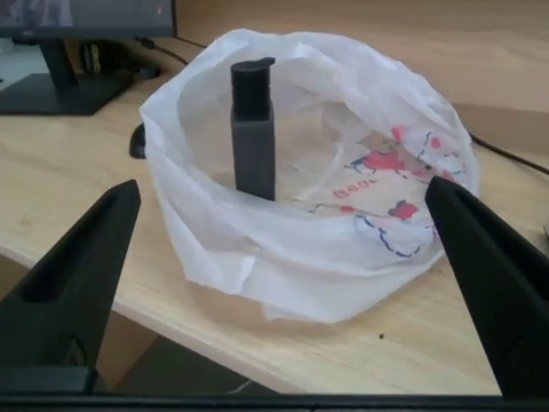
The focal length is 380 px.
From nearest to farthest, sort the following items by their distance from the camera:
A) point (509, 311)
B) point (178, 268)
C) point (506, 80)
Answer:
point (509, 311)
point (178, 268)
point (506, 80)

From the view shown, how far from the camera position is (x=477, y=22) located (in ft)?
1.695

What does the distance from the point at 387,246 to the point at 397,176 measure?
146 mm

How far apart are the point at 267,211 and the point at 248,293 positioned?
0.064 meters

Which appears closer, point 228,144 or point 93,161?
point 228,144

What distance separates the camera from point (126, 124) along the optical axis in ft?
1.827

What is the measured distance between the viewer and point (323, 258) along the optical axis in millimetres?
273

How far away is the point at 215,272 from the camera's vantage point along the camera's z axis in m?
0.260

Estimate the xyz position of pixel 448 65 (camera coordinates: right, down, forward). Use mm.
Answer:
(257, -207, 560)

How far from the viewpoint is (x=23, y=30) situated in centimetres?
58.6

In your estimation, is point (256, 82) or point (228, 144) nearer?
point (256, 82)

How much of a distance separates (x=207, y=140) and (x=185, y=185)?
97 mm

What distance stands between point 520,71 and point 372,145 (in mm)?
261

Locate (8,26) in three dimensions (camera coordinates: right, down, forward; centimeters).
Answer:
(-43.5, -29.3, 58.6)

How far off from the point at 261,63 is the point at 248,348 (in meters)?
0.214

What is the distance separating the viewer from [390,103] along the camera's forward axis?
42.8 centimetres

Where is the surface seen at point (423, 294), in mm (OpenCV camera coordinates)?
(112, 67, 286)

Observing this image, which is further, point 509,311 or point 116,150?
point 116,150

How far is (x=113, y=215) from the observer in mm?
101

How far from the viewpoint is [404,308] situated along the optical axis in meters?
0.277

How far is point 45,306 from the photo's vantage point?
0.072m

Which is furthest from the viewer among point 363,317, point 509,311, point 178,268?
point 178,268

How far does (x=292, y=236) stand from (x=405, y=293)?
9.8cm
